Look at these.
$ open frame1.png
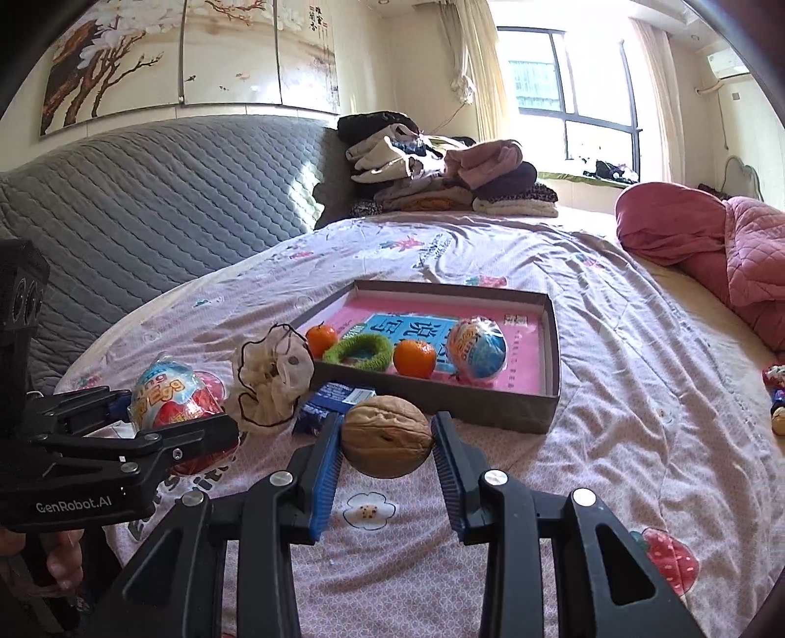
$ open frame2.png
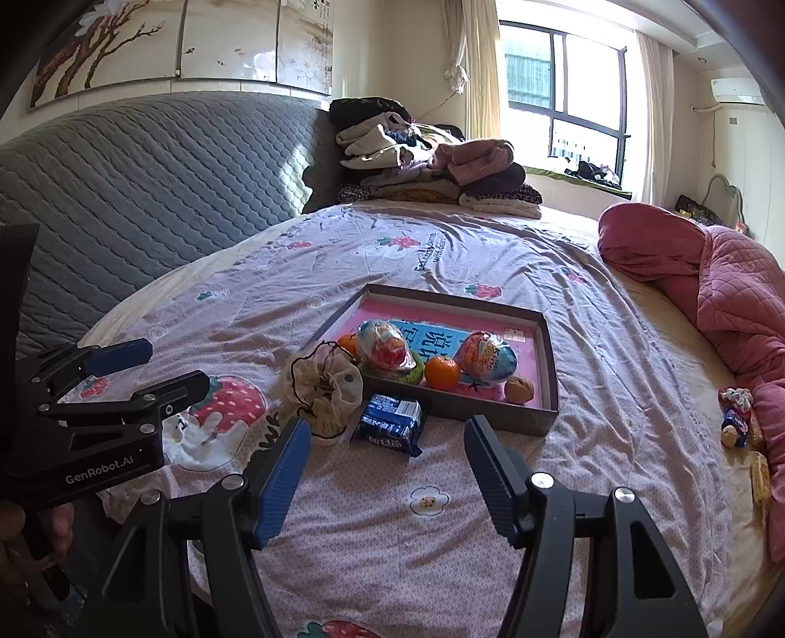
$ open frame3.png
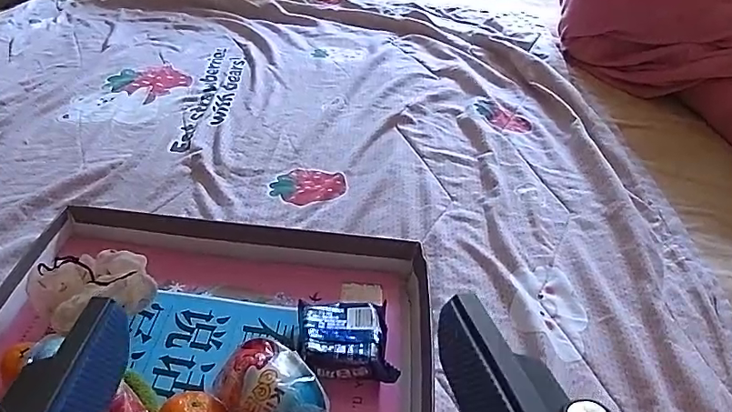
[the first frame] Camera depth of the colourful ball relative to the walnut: farther.
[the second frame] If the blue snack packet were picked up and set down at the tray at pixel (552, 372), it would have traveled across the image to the right.
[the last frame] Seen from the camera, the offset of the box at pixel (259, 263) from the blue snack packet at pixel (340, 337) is 5.6 cm left, 3.0 cm up and 10.1 cm forward.
